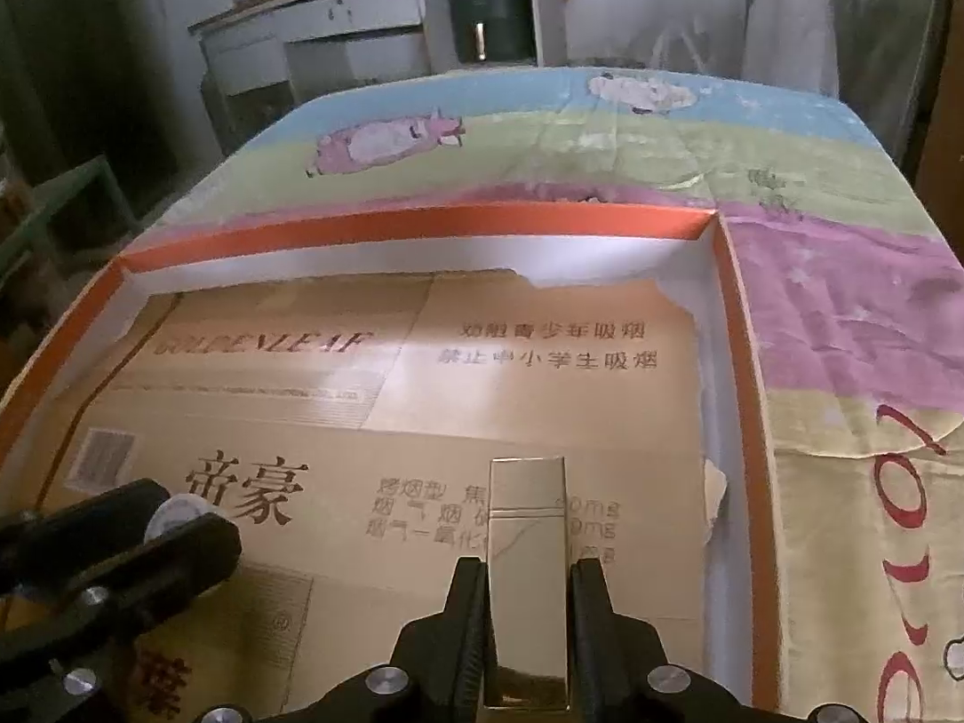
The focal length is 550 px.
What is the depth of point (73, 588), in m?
0.08
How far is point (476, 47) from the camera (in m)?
1.33
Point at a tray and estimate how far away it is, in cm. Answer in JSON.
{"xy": [737, 376], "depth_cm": 14.4}
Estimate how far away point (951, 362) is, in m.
0.17
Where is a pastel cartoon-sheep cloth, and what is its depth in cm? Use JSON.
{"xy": [898, 321], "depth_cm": 18.8}
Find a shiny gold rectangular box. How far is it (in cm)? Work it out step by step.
Pixel: (528, 570)
Edges: (489, 583), (566, 583)
Size in the image = 566 - 489 = 77 px
Actual size ≈ 1.6 cm
Distance from the camera = focal length · actual size / size in the image = 550 · 1.6 / 77 = 11.4 cm
